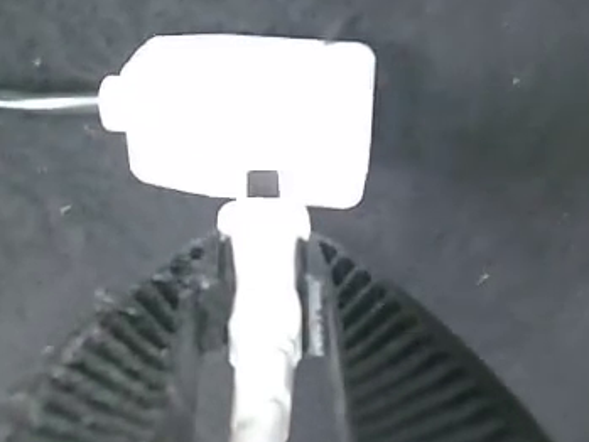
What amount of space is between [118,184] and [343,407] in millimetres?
104

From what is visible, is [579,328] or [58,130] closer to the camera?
[58,130]

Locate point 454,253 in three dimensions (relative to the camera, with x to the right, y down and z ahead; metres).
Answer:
(0.039, 0.008, 0.185)

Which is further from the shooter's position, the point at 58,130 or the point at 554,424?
the point at 554,424

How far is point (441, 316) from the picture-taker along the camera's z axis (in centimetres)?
19.6

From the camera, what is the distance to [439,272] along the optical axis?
0.619ft

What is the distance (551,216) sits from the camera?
17.6 cm

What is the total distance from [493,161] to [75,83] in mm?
94

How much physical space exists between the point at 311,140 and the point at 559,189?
60 mm

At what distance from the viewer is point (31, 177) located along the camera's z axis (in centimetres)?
18.3

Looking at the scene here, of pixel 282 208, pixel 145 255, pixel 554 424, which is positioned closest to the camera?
pixel 282 208

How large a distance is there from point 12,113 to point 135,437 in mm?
106

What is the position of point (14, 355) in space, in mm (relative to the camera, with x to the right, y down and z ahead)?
(-78, 37, 218)

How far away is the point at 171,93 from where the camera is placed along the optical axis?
15.3cm

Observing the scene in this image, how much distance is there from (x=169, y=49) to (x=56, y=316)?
0.291ft

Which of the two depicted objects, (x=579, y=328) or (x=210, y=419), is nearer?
(x=579, y=328)

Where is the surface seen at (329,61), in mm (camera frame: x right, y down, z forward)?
(7, -31, 149)

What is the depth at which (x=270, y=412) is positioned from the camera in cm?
11.8

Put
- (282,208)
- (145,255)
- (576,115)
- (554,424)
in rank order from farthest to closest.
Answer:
(554,424) → (145,255) → (576,115) → (282,208)

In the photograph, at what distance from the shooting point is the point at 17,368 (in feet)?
0.725

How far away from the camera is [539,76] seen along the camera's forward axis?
6.12 inches

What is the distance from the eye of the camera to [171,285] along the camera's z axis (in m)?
0.118
